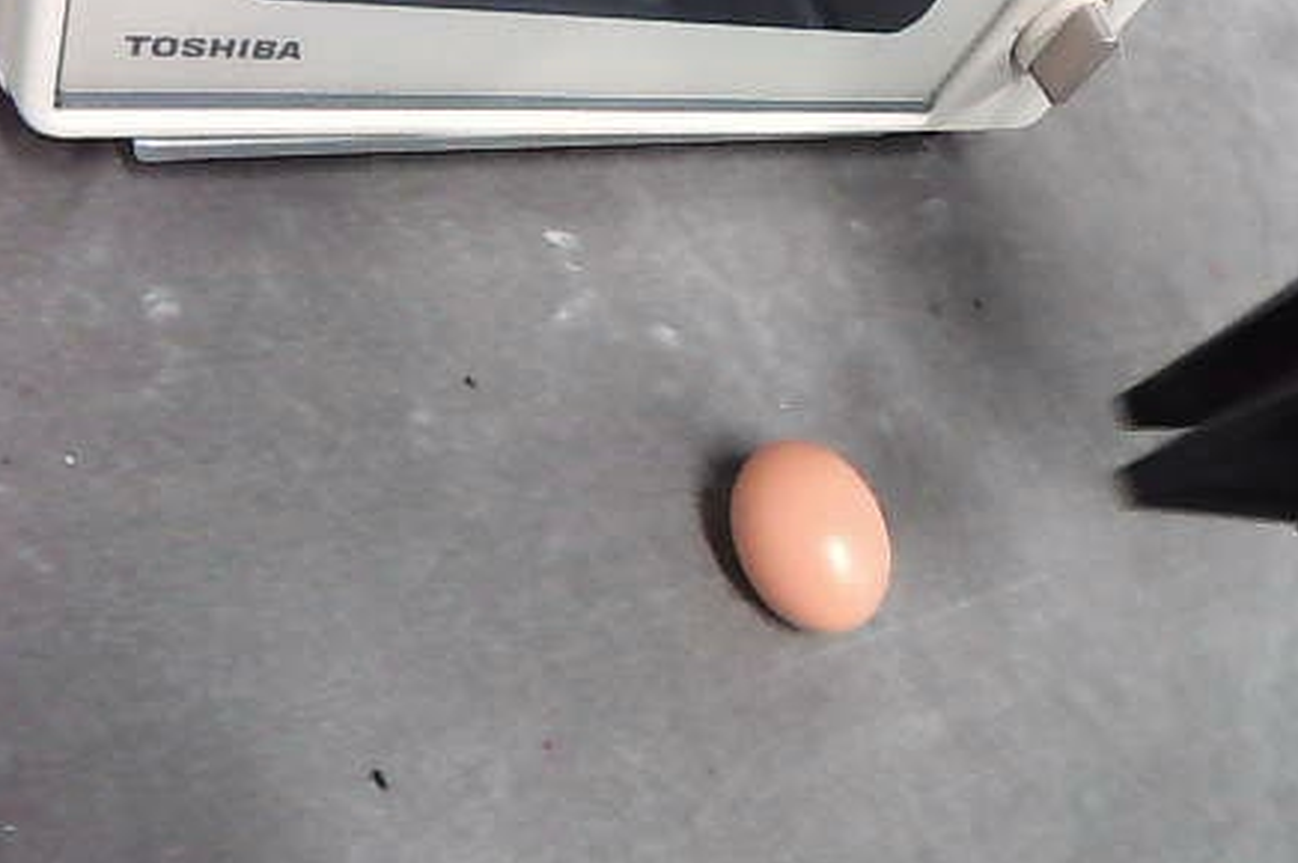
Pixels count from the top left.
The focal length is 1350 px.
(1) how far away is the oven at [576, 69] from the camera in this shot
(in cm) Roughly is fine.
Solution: 39 cm
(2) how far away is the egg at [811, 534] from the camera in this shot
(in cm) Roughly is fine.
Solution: 38 cm
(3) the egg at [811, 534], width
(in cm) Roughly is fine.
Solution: 5 cm
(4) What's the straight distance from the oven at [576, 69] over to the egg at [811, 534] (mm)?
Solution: 150 mm
